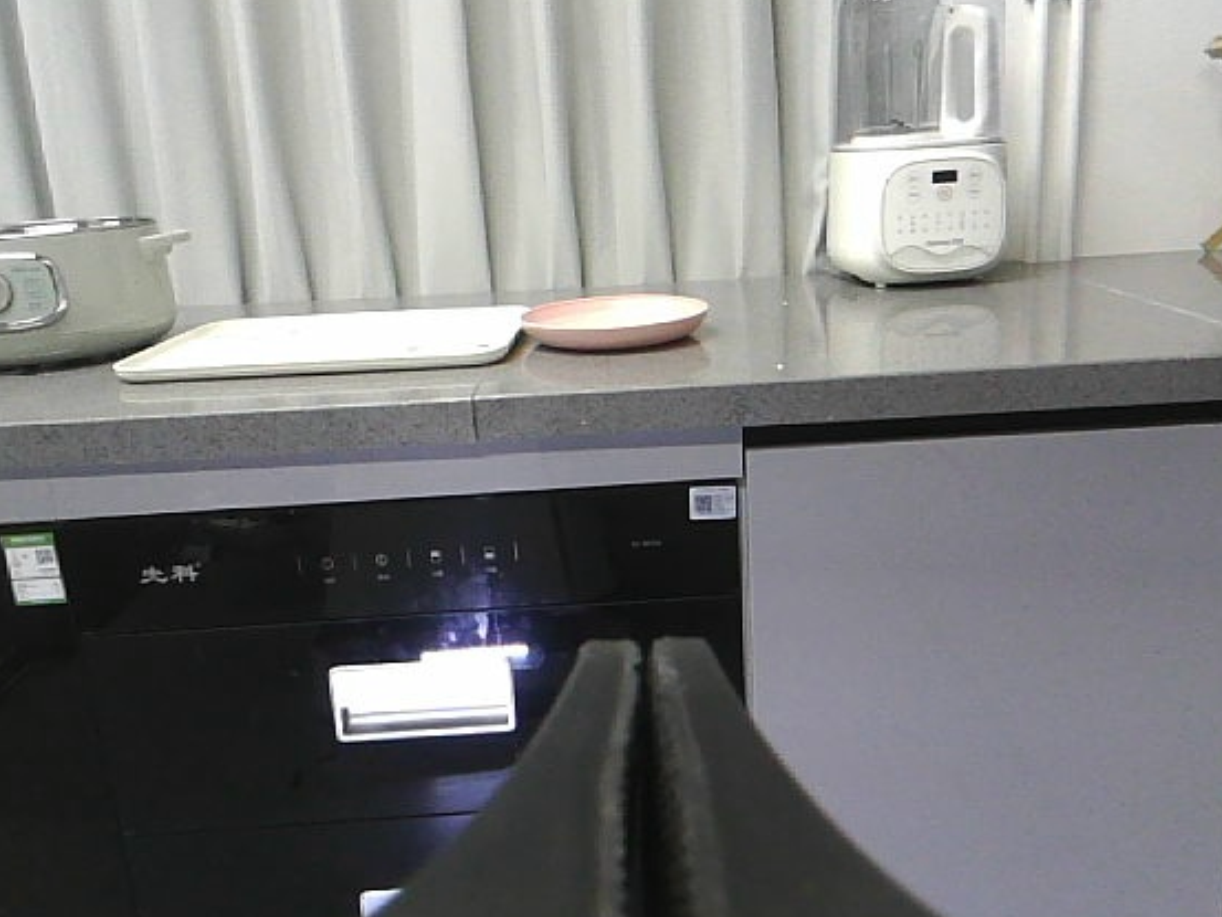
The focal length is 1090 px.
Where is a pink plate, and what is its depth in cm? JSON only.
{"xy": [650, 325], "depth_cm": 104.9}
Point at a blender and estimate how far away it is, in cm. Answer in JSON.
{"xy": [920, 151], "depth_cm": 129.8}
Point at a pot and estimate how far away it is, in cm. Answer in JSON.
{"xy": [40, 292], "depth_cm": 108.5}
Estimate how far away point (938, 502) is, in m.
0.965
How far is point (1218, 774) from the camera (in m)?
1.055
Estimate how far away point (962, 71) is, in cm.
132.0
